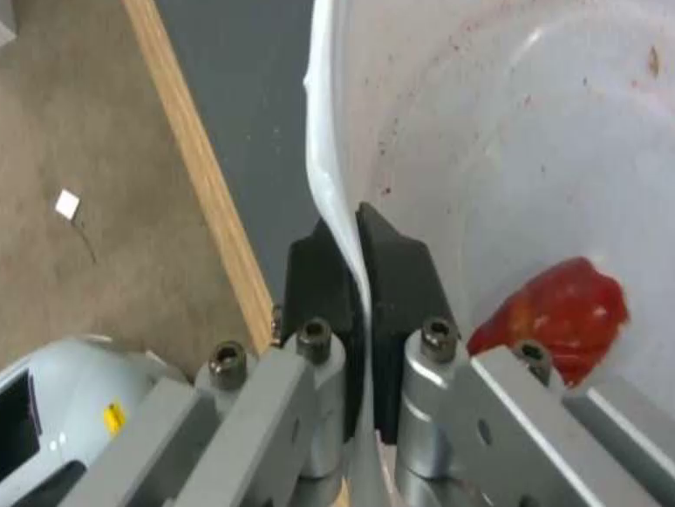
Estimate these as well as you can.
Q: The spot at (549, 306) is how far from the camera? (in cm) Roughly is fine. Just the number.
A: 16
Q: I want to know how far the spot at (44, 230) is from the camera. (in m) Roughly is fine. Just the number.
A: 1.08
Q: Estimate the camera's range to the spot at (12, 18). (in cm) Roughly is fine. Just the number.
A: 118
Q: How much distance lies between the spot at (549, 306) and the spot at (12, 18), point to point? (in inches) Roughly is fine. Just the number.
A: 61
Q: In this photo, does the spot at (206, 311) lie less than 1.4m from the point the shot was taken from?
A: yes
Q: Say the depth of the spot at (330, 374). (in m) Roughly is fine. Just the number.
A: 0.09
